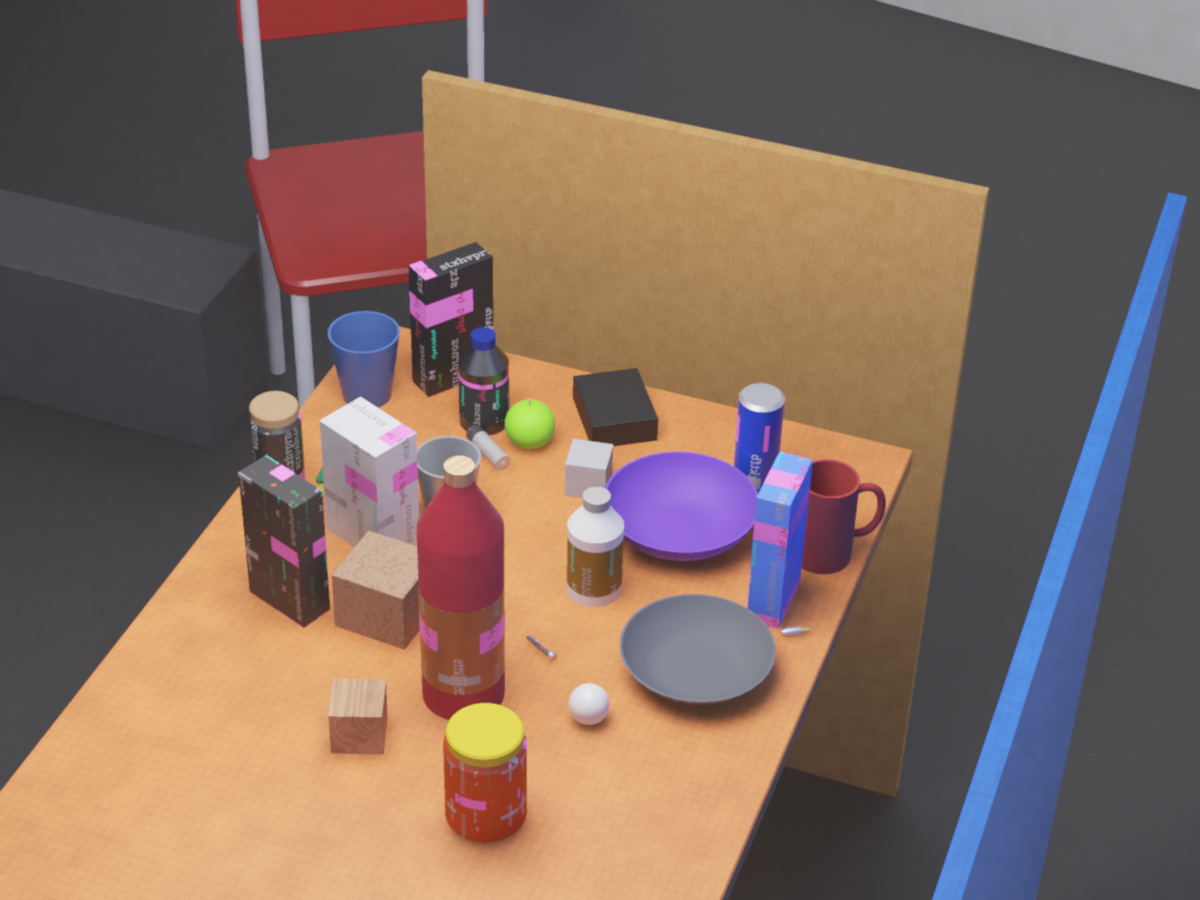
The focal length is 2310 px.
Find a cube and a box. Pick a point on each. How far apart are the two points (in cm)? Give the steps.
Cube: at (587, 466), depth ≈ 268.2 cm
Box: at (779, 538), depth ≈ 246.3 cm
Offset across the image ≈ 21.9 cm
Depth offset = 268.2 - 246.3 = 21.9 cm
Total distance = √(offset across the image² + depth offset²) = √(21.9² + 21.9²) = 31.0 cm
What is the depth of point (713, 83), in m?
5.111
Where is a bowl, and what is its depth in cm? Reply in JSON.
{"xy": [682, 504], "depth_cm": 269.9}
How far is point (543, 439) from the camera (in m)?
2.756
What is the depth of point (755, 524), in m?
2.464
